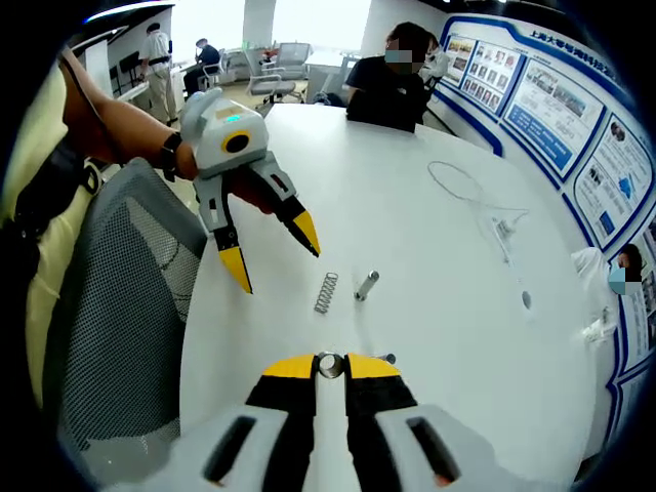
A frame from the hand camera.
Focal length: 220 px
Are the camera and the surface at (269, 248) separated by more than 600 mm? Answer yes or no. no
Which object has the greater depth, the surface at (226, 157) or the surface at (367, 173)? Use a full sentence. Comparing the surface at (367, 173) and the surface at (226, 157), the more distant object is the surface at (367, 173).
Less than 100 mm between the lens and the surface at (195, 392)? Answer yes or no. no
